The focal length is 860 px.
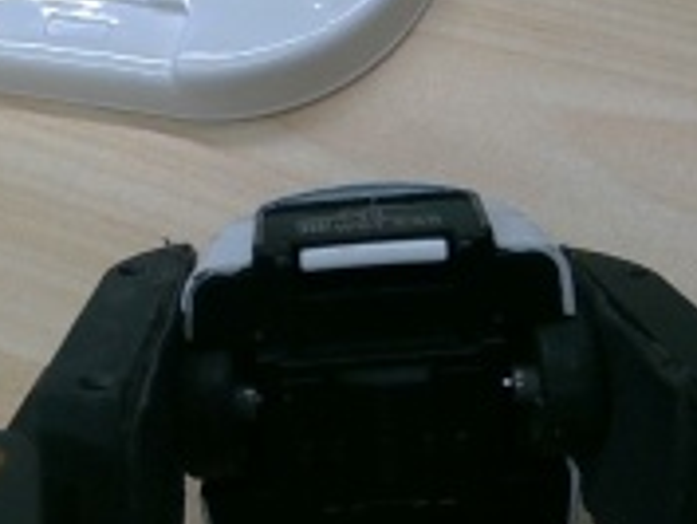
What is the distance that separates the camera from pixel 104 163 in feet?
0.481

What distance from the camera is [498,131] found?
5.72 inches

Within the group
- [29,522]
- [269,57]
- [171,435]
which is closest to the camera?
[29,522]

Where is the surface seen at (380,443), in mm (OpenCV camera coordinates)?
(3, 17, 79)

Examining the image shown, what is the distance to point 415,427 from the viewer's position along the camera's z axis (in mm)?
78

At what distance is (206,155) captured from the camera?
146mm

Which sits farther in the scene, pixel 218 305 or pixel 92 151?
pixel 92 151

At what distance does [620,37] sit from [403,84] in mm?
38

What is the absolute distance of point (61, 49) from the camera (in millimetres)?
143

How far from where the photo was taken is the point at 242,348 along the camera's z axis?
0.257 ft

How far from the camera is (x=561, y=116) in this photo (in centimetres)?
14.6

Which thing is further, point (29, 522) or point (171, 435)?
point (171, 435)

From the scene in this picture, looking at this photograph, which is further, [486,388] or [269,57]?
[269,57]

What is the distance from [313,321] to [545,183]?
0.253ft

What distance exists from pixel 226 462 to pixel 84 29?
0.094m

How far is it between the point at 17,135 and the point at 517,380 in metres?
0.107

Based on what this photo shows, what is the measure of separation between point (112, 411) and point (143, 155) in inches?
3.46

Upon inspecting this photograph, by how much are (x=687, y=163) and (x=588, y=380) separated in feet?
0.248

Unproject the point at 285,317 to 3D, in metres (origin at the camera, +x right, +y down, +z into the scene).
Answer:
(-0.006, 0.005, 0.076)

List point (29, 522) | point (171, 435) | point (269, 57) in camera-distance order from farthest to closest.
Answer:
point (269, 57)
point (171, 435)
point (29, 522)

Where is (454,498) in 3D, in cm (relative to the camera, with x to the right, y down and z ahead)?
(1.0, 2.2, 8.1)

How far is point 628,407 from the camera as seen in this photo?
0.253ft

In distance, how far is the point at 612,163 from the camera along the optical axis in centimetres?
14.3
